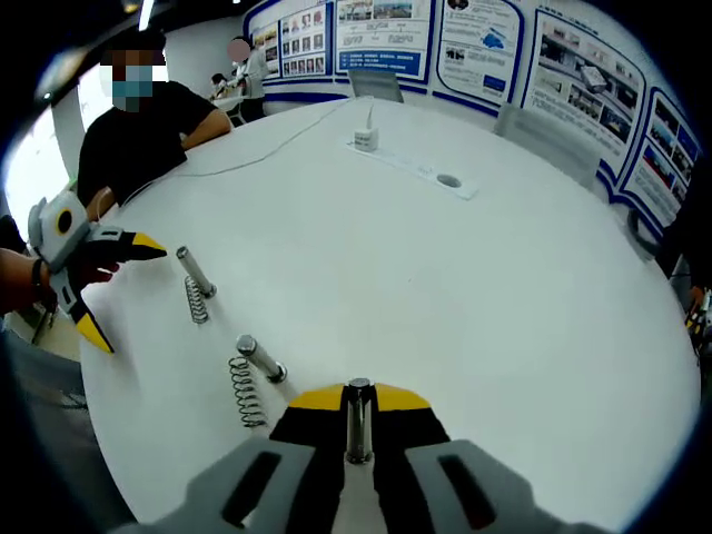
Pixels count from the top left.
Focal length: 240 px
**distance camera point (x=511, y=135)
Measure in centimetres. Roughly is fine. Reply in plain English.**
Relative to the camera, point (x=511, y=135) sits at a depth of 60 centimetres.

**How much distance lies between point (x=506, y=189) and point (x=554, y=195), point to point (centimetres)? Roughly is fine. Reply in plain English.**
The vector from point (x=506, y=189) to point (x=554, y=195) has a length of 18 centimetres.

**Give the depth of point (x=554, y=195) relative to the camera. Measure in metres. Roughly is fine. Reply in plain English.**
Point (x=554, y=195) appears at a camera distance of 0.37 metres.

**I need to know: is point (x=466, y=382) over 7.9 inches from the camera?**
no

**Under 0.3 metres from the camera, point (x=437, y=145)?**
no

